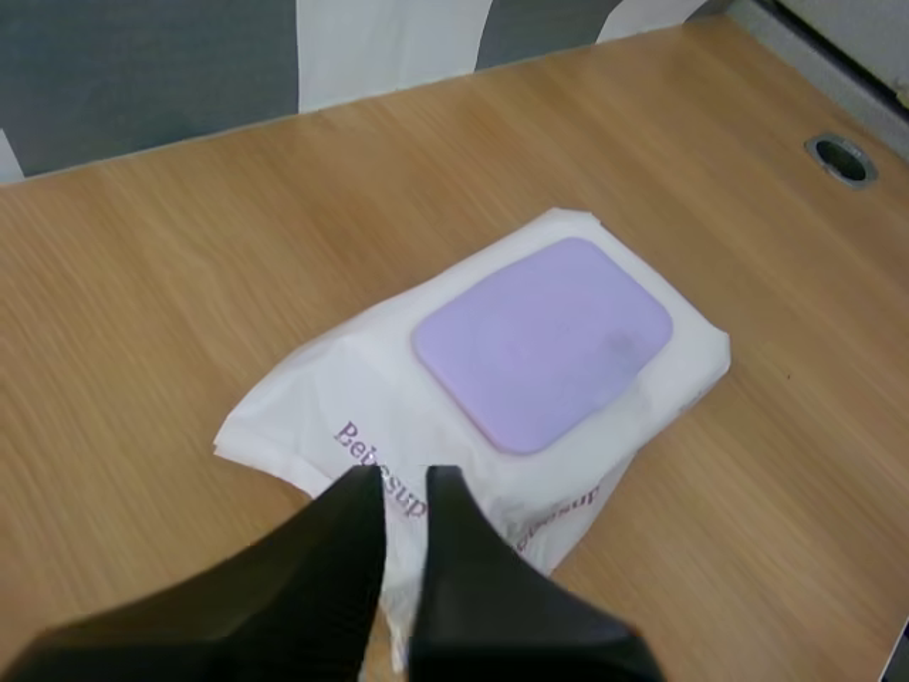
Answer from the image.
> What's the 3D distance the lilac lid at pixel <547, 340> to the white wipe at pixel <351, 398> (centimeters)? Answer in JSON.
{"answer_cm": 8.1}
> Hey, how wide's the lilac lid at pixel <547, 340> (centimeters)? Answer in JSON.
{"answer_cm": 7.2}
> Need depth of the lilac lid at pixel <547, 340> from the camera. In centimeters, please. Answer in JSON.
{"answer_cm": 22.6}
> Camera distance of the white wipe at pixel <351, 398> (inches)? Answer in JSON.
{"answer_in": 8.2}
